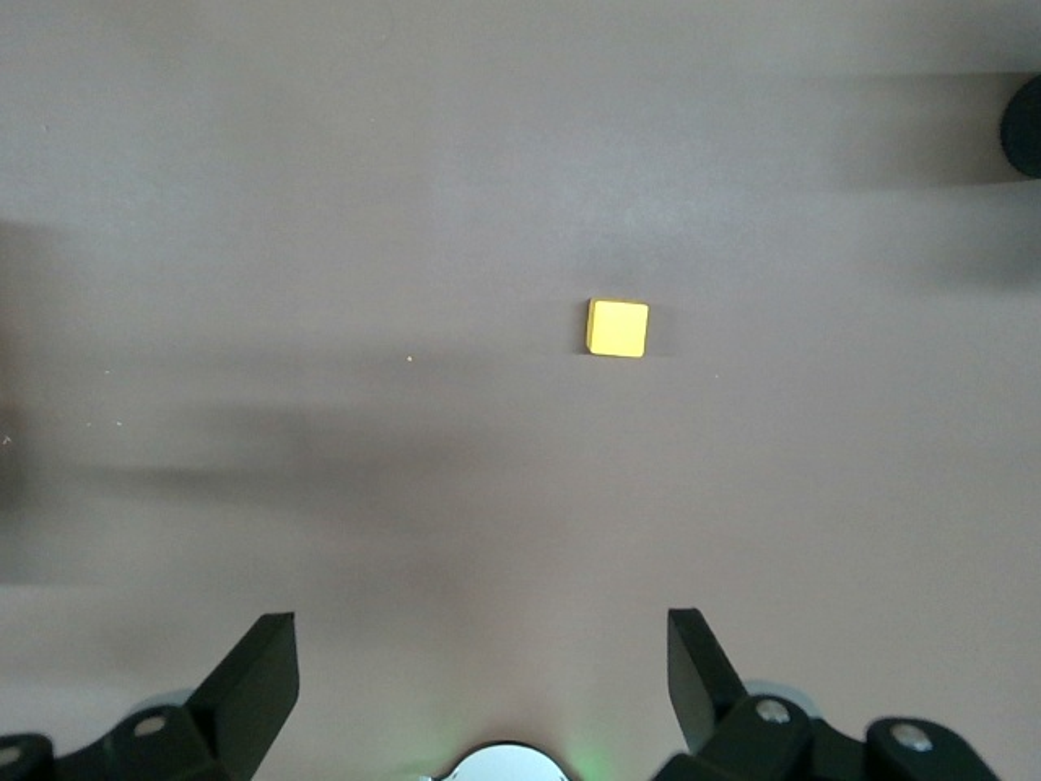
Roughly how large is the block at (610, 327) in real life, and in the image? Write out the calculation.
Physical size ≈ 5.6 cm
Endpoints: (586, 325), (646, 331)
Size in the image = √((646 − 586)² + (331 − 325)²) = 60 px
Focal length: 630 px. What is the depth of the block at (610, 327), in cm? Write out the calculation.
Distance from the camera = focal length × physical size ÷ size in the image = 630 × 5.6 ÷ 60 = 58.8 cm
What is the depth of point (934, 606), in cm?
69.5
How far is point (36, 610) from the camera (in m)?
0.70
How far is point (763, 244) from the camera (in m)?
0.62
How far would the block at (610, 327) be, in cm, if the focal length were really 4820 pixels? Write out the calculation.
Distance from the camera = focal length × physical size ÷ size in the image = 4820 × 5.6 ÷ 60 = 449.9 cm
